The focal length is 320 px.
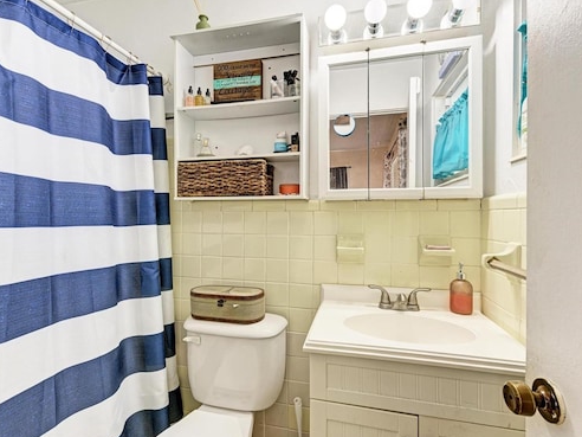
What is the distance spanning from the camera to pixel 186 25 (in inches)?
59.9

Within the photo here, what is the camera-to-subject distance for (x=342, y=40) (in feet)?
4.29

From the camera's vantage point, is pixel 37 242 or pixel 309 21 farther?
pixel 309 21

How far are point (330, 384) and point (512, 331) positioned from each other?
60 centimetres

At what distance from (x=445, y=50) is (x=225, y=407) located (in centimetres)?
164

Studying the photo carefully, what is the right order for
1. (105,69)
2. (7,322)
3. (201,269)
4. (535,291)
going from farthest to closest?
(201,269) → (105,69) → (7,322) → (535,291)

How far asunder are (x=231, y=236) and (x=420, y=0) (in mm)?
1216

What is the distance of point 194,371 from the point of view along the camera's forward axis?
4.29 ft

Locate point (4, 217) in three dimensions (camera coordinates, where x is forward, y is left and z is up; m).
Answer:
(0.84, 0.80, 0.00)

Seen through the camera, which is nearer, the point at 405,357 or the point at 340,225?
the point at 405,357

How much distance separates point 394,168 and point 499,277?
52 cm

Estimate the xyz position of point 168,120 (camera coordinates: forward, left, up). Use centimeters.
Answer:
(157, 62, 50)

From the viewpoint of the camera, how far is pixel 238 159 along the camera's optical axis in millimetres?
1316

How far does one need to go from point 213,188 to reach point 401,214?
790mm

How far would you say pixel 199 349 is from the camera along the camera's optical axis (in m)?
1.30

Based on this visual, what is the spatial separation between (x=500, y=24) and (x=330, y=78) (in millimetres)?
622

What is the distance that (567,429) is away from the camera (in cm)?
43

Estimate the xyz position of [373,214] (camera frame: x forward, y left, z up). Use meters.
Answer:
(1.35, -0.34, 0.02)

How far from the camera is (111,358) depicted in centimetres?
119

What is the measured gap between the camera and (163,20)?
1.54m

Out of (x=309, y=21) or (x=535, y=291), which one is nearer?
(x=535, y=291)

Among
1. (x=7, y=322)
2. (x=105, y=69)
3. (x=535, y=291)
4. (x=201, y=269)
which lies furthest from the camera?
(x=201, y=269)

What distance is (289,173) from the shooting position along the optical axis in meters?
1.44
